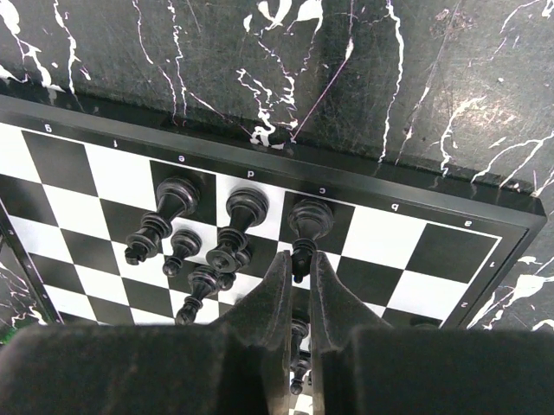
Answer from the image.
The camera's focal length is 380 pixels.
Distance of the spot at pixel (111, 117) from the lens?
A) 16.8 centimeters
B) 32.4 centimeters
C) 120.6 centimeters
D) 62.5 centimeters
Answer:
A
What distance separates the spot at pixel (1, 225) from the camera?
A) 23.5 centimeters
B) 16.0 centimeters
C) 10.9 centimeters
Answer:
A
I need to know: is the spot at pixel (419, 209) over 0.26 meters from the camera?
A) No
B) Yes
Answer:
A
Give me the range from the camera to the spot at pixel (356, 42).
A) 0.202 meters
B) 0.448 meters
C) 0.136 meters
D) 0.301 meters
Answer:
C
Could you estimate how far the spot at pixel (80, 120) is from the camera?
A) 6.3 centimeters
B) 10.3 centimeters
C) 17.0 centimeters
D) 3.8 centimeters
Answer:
C
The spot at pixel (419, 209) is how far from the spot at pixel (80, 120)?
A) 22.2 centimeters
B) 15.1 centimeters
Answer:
B
